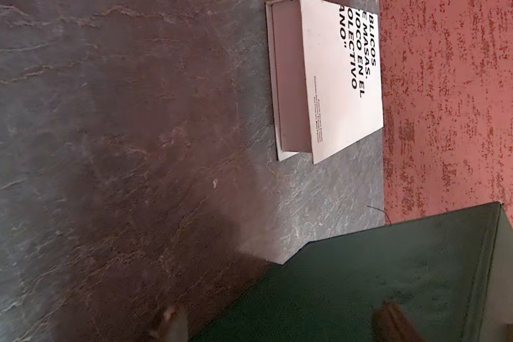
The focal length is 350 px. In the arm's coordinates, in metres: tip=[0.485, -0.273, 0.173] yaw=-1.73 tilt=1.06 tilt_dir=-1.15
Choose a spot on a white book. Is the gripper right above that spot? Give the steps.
White book: at (324, 57)
Where the gripper would land: (29, 231)
Error right in the picture ≈ 0.252 m
Error up in the picture ≈ 0.125 m
Picture right, in the arm's axes = (cos(yaw), sin(yaw)) = (cos(-1.73), sin(-1.73)) = (-0.159, -0.987)
Picture up, in the arm's axes = (-sin(yaw), cos(yaw)) = (0.987, -0.159)
Move = error right × picture right + error up × picture up = 0.252 × (-0.159, -0.987) + 0.125 × (0.987, -0.159) = (0.083, -0.269) m
New position = tip + move = (0.485, -0.273) + (0.083, -0.269) = (0.568, -0.542) m
Length of the move = √(0.083² + (-0.269)²) = 0.282 m
Lined up (within 0.02 m)? 0.282 ≥ 0.02, so no
